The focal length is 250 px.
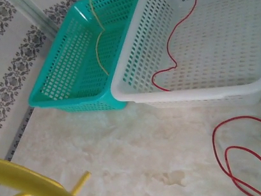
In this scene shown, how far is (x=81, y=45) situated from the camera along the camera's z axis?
0.74 m

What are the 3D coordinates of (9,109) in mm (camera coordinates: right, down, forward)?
(-395, 36, 792)

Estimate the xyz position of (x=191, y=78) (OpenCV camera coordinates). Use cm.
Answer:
(11.8, -3.7, 50.3)

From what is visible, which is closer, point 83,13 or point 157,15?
point 157,15

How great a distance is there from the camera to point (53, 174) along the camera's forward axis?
1.903 feet

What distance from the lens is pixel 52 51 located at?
0.67 meters

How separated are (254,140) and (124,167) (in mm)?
232

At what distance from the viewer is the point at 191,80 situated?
1.643 ft

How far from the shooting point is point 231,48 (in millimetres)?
489

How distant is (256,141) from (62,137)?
439 millimetres

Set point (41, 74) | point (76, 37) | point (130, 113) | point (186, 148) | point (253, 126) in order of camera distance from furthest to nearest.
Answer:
point (76, 37) > point (41, 74) > point (130, 113) > point (186, 148) > point (253, 126)

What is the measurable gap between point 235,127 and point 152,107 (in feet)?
0.55

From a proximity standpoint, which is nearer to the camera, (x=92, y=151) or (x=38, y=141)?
(x=92, y=151)

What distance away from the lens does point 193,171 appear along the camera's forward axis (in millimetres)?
411

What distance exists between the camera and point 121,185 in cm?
46.6

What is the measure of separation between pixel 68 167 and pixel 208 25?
440mm

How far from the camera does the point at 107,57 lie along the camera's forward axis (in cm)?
69.5

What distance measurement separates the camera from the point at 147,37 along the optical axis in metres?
0.54

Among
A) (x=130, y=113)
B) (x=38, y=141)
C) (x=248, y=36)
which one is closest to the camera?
(x=248, y=36)

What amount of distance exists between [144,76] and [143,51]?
53 millimetres

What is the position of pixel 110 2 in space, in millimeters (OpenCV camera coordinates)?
(-54, -256, 698)

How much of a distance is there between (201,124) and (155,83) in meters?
0.14

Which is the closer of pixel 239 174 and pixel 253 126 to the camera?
pixel 239 174
